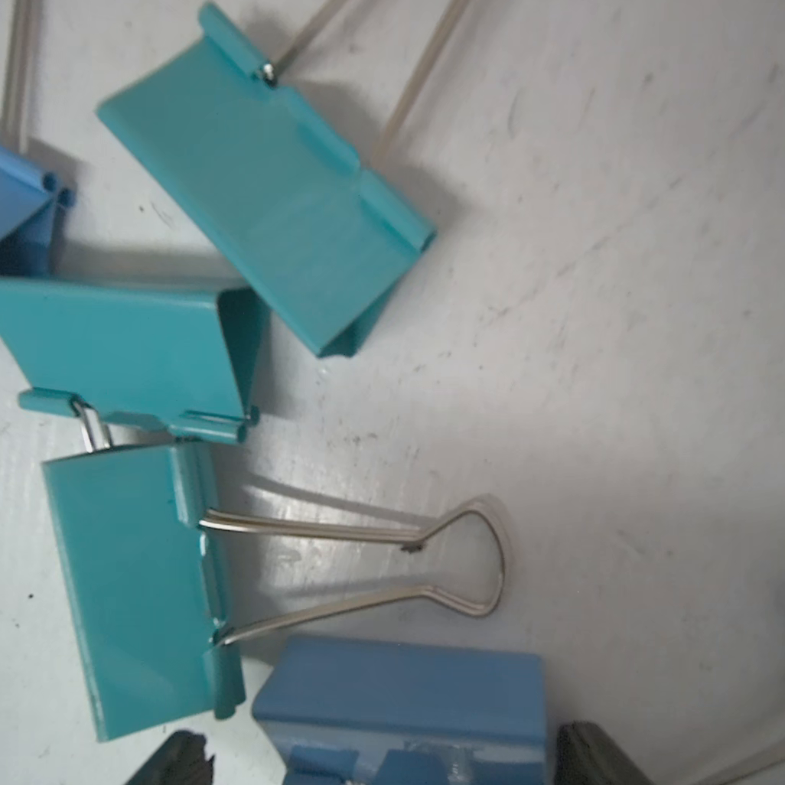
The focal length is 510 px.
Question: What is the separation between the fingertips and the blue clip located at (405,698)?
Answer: Approximately 1.7 centimeters.

